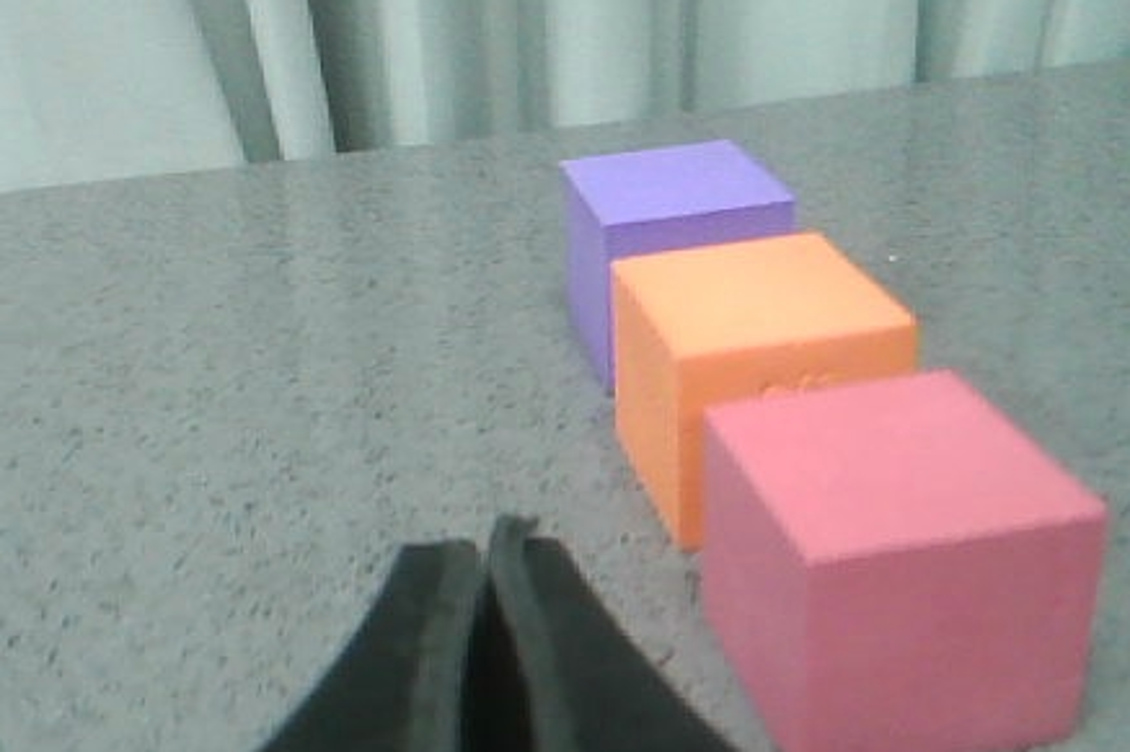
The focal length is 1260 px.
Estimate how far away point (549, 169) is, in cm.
59.6
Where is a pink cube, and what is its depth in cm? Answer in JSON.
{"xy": [903, 556], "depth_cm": 23.6}
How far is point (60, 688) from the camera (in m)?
0.304
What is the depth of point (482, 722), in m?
0.107
